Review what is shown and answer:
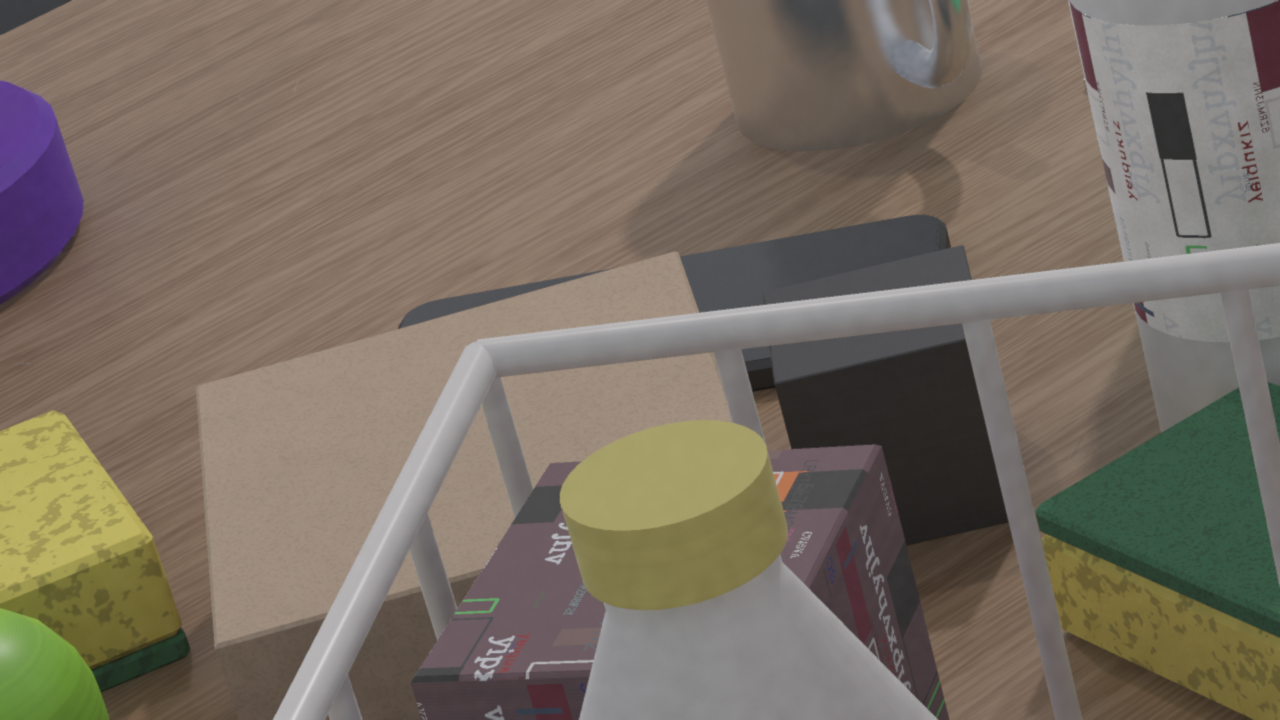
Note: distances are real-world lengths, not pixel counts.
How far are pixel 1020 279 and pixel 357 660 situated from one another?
0.188 meters

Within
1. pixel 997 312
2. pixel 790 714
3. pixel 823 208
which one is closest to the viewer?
pixel 790 714

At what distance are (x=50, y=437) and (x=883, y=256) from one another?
21.2 cm

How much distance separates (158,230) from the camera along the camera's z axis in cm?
118.5

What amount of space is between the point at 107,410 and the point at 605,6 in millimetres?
246

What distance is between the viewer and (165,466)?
41.21 inches

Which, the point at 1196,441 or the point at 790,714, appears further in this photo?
the point at 1196,441

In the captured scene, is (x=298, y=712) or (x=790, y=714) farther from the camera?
(x=298, y=712)

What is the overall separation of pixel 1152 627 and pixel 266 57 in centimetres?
52.5

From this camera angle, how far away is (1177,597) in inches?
32.46

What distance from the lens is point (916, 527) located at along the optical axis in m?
0.916

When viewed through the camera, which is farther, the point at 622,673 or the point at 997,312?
the point at 997,312

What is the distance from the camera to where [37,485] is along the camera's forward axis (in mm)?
976

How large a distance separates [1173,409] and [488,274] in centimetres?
25.7

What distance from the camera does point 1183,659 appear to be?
32.74 inches

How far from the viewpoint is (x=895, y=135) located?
1.118 m

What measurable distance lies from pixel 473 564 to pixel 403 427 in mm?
72

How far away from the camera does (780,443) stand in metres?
0.976

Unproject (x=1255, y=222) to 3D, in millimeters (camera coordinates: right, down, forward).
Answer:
(129, -29, 865)

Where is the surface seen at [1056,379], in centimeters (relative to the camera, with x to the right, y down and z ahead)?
(9.8, 0.5, 97.1)

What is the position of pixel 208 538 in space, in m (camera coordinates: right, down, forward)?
(-0.094, 0.039, 0.892)

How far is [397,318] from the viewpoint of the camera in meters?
1.092

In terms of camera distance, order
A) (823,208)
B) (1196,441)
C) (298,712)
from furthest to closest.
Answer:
1. (823,208)
2. (1196,441)
3. (298,712)
